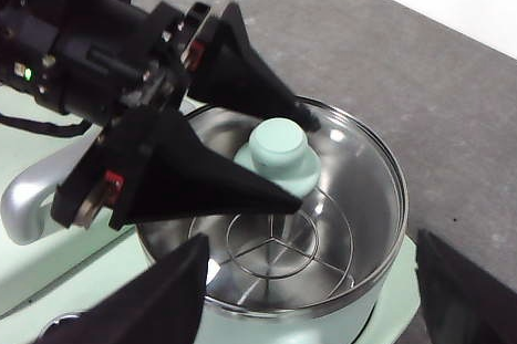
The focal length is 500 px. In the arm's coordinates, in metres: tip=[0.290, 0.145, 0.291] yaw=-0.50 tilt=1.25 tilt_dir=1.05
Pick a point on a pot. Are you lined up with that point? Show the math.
Pot: pixel (295, 280)
Going straight down, the gripper lands: below the image
Offset right in the image ~ 0.000 m
Offset up in the image ~ 0.096 m
Image right, in the arm's axes = (cos(yaw), sin(yaw)) = (cos(-0.50), sin(-0.50)) = (0.878, -0.479)
Image up, in the arm's axes = (-sin(yaw), cos(yaw)) = (0.479, 0.878)
Move = offset right * image right + offset up * image up = 0.000 * (0.878, -0.479) + 0.096 * (0.479, 0.878) = (0.046, 0.084) m
Goal = tip + move = (0.290, 0.145) + (0.046, 0.084) = (0.336, 0.229) m
Distance to move = sqrt(0.046**2 + 0.084**2) = 0.096 m
Lined up (within 0.02 m)? 0.096 >= 0.02, so no
